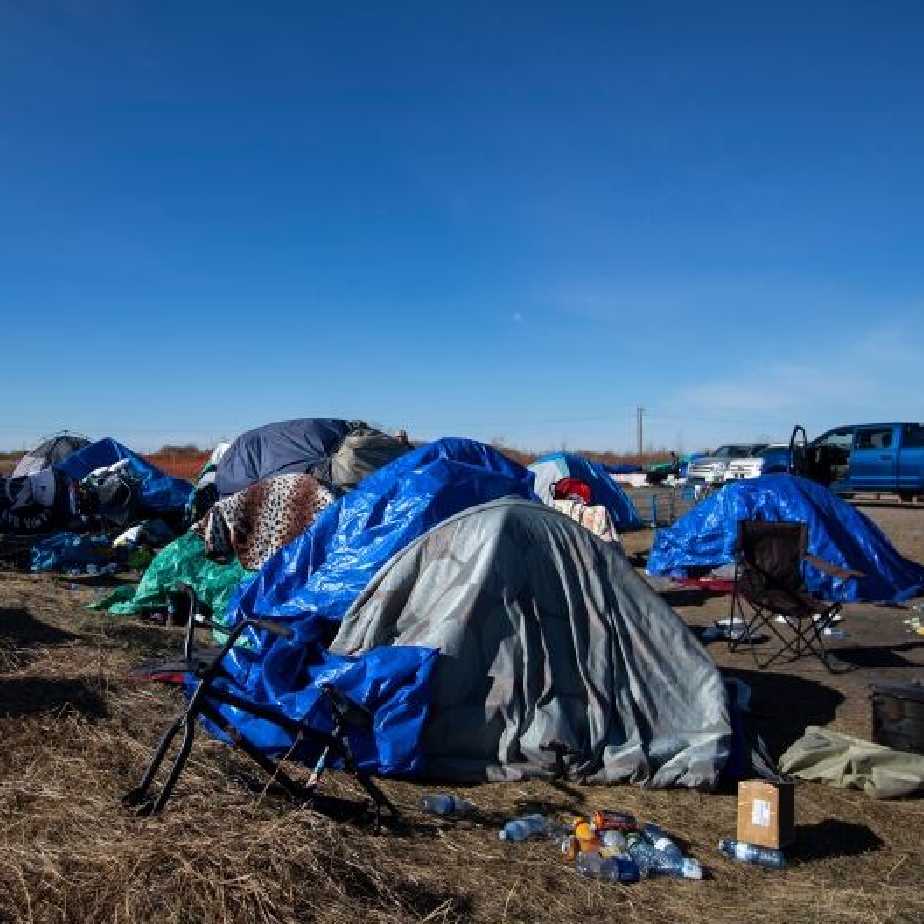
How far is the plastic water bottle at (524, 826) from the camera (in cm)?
385.0
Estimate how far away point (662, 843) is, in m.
3.73
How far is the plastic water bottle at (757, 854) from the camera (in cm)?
370.1
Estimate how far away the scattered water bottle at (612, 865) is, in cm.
349.0
